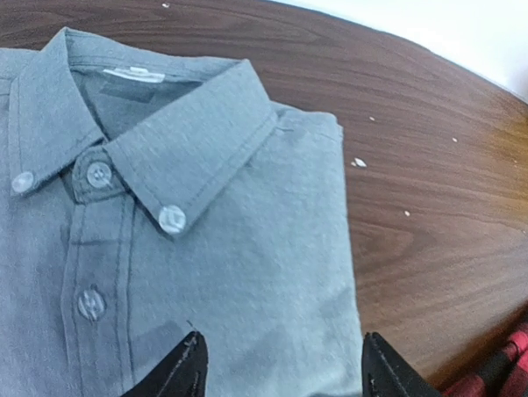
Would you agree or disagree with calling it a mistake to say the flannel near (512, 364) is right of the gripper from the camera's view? disagree
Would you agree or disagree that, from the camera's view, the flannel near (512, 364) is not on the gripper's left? agree
